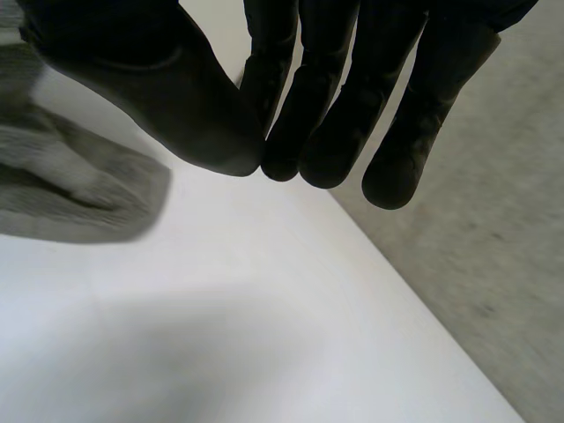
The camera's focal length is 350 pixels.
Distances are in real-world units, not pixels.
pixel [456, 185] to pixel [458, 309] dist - 21.3 cm.
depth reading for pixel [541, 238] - 52.2 cm.
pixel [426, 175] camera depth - 63.3 cm.
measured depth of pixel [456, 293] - 59.0 cm.
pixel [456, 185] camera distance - 60.0 cm.
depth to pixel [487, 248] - 56.6 cm.
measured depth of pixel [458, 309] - 58.6 cm.
